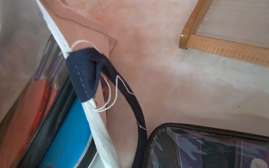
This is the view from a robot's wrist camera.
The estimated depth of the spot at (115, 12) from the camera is 38.3 centimetres.
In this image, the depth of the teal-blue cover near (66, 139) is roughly 18.3 centimetres.
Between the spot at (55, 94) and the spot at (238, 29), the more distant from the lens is the spot at (238, 29).
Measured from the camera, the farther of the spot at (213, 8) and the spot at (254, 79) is the spot at (213, 8).
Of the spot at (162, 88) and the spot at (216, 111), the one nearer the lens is the spot at (216, 111).
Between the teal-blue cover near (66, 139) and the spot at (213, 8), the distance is 34.3 centimetres.
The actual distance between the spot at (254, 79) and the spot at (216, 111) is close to 6.7 centimetres.
